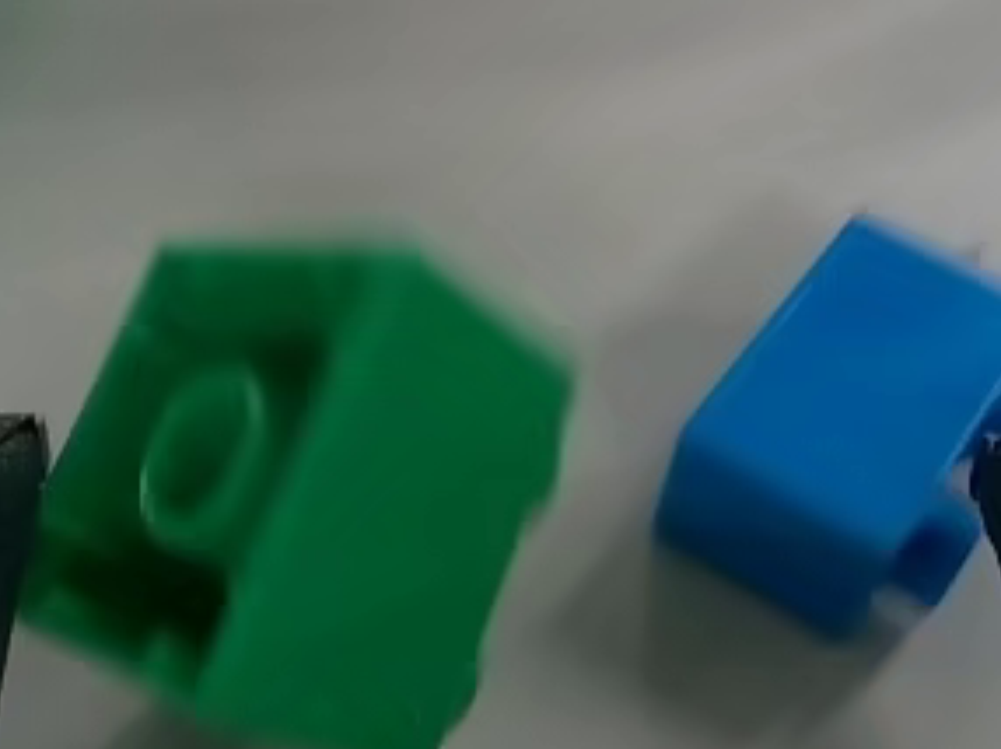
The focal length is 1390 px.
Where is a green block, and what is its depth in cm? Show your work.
Pixel: (306, 467)
Endpoints: (211, 723), (386, 250)
Apparent size = √((386 − 211)² + (723 − 250)²) = 504 px
Real size ≈ 3.4 cm
Depth = focal length × real size ÷ apparent size = 1390 × 3.4 ÷ 504 = 9.4 cm
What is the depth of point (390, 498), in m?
0.097
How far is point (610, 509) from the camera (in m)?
0.130
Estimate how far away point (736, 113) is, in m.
0.161
